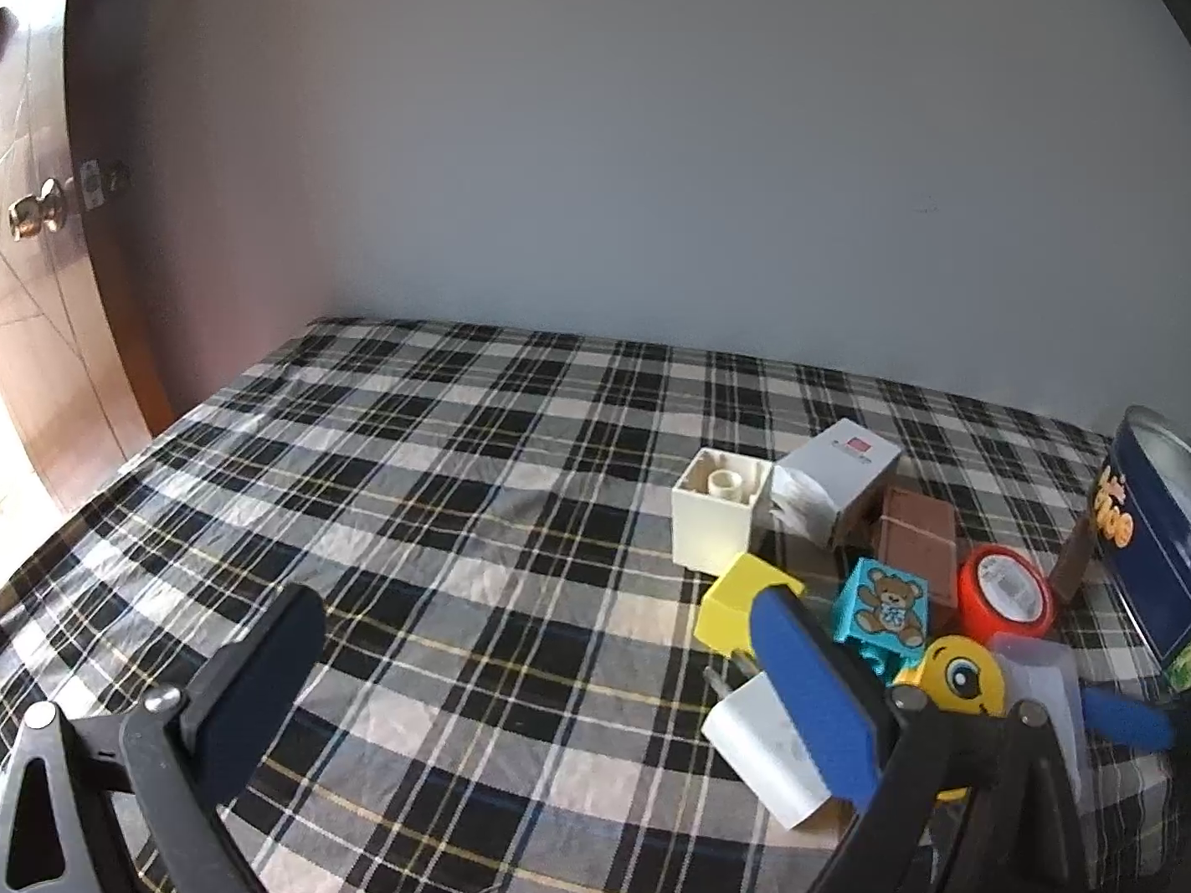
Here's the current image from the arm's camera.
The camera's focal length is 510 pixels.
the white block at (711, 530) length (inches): 2
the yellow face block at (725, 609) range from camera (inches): 6
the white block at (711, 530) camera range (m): 0.18
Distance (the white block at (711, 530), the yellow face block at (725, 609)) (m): 0.04
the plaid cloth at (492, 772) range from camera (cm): 14
